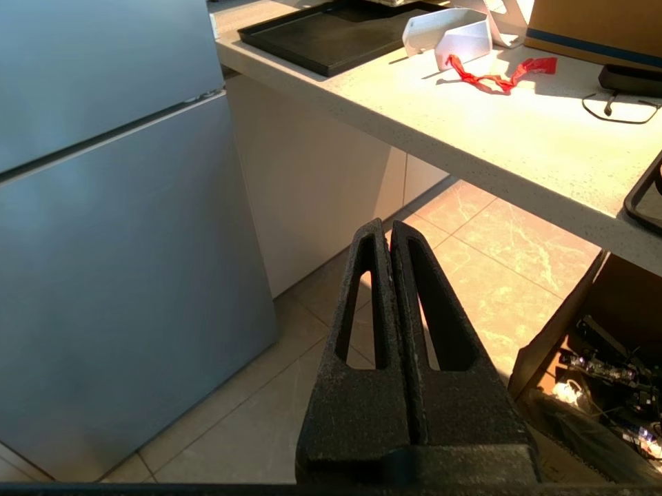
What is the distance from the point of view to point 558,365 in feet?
3.90

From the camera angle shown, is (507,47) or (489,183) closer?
(489,183)

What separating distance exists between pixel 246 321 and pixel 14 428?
1.698 ft

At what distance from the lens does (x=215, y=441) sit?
1.16m

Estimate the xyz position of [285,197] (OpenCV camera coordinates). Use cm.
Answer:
(-12.1, -13.4, 117.6)

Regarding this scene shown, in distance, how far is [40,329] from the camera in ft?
2.59

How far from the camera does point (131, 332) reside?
93.1 cm

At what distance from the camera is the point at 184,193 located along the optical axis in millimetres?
854

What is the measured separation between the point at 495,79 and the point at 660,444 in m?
1.02

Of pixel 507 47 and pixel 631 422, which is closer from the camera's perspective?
pixel 507 47

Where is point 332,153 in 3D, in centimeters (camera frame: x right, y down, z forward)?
(0.5, -26.0, 121.3)

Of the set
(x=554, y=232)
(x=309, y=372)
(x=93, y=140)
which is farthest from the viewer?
(x=554, y=232)

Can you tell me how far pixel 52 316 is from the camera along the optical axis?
0.79 meters

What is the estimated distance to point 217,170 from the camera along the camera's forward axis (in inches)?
34.69

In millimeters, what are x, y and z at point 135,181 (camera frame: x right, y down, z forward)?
(-337, -115, 775)

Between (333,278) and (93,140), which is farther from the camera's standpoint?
(333,278)

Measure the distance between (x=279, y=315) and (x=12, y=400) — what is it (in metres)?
0.72

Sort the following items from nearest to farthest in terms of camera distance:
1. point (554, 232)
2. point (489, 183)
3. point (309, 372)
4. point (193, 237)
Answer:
1. point (489, 183)
2. point (193, 237)
3. point (309, 372)
4. point (554, 232)

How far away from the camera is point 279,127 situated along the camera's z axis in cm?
104.8

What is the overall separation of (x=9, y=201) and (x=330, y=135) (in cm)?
73.4

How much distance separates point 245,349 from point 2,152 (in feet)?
2.53

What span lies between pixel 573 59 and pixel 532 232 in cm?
99.4

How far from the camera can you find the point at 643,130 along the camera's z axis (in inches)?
21.86
